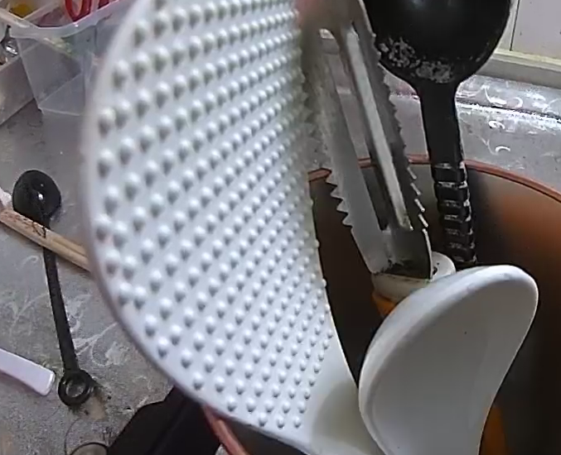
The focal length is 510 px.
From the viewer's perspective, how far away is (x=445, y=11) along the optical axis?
0.095 m

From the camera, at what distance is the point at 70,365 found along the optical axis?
9.77 inches

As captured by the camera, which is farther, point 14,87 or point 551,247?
point 14,87

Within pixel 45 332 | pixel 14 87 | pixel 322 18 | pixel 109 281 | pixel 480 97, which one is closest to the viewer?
pixel 109 281

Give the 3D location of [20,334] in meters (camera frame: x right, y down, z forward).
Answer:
(-0.156, 0.061, 0.268)

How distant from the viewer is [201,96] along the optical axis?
64 millimetres

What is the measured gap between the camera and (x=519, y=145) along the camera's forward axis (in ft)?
1.160

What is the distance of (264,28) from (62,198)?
326 mm

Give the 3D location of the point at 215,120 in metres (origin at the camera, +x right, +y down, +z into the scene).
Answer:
(-0.009, -0.014, 0.067)

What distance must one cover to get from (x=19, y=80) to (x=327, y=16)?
18.73 inches

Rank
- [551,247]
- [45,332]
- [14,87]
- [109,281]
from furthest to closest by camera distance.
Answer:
[14,87], [45,332], [551,247], [109,281]

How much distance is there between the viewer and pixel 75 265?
0.305 m

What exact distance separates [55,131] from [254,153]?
0.420m

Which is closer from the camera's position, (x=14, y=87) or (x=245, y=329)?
(x=245, y=329)

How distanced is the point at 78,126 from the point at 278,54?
1.324 feet

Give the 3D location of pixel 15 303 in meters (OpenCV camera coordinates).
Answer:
(-0.168, 0.046, 0.287)

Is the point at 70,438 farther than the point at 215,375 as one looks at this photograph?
Yes

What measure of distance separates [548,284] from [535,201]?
0.070 feet

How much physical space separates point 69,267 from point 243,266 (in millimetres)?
266

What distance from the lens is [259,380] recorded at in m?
0.073

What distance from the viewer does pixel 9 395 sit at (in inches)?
9.42

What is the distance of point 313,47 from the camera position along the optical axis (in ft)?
0.278

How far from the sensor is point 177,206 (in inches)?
2.42
